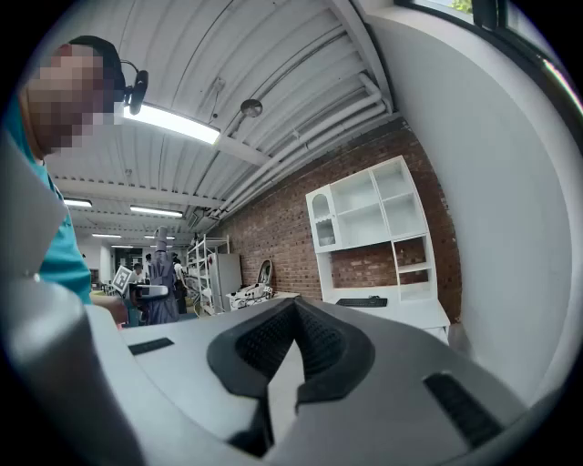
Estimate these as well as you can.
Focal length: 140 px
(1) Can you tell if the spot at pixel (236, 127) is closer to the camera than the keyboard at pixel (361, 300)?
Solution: no
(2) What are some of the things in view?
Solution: A person, a white shelving unit, a black keyboard, a brick wall, ceiling lights, pipes, a window and black gripper fingers
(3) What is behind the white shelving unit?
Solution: A brick wall
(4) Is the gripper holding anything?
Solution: No, nothing that can be seen
